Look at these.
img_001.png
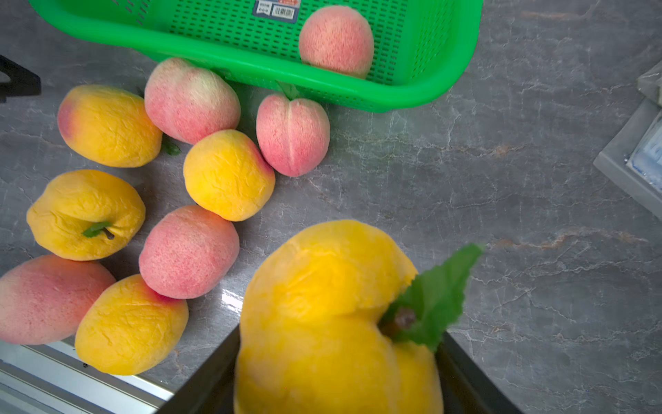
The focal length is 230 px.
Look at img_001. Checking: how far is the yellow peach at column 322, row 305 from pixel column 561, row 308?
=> 32.4 centimetres
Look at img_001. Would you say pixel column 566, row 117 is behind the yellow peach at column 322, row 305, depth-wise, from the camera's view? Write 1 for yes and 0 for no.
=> 1
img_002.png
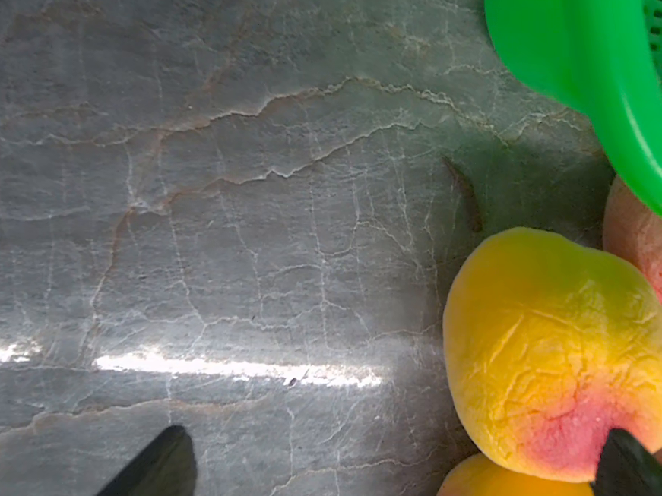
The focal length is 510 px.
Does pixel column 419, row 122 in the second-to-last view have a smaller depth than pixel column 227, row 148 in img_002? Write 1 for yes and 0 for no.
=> 0
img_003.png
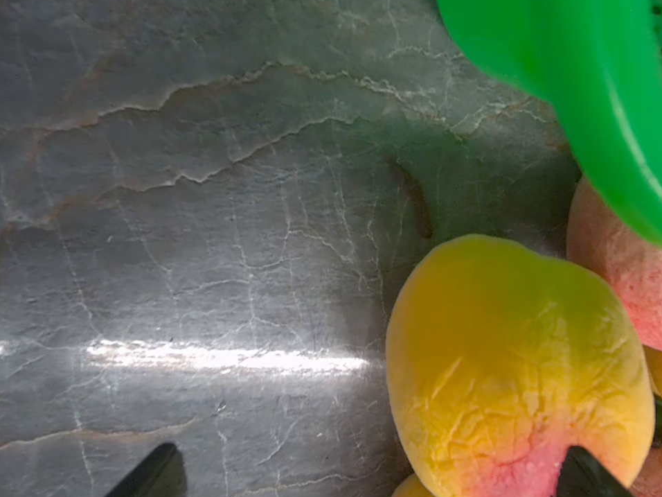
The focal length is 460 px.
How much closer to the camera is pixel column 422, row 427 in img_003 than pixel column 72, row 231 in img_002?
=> 3.5 centimetres
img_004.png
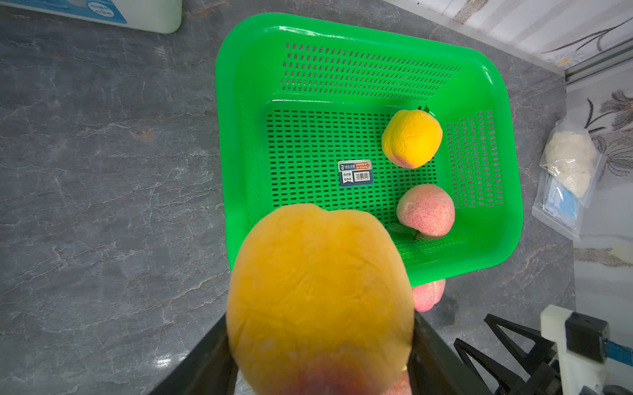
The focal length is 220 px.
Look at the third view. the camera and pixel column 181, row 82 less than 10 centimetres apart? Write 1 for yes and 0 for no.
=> 0
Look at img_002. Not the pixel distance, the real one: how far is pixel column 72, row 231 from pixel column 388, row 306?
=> 10.9 centimetres
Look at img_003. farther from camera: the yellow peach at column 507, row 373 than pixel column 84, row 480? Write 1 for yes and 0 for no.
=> 0
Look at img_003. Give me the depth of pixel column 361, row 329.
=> 17.0 centimetres
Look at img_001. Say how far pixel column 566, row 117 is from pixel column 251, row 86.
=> 38.1 centimetres
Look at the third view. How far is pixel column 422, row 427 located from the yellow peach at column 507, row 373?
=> 2.7 centimetres
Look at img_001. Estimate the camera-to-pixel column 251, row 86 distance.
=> 27.7 centimetres
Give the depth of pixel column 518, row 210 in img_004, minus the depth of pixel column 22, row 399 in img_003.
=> 16.1 centimetres
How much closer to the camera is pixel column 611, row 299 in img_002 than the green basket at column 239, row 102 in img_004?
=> 4.9 centimetres
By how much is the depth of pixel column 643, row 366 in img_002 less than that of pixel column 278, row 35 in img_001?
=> 13.6 centimetres
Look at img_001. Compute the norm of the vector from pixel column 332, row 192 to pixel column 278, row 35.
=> 19.2 centimetres
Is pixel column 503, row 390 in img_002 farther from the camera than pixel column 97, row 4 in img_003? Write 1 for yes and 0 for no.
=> 1
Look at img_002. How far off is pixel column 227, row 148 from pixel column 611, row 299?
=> 12.9 centimetres
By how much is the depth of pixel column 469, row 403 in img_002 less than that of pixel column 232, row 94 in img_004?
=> 2.6 centimetres
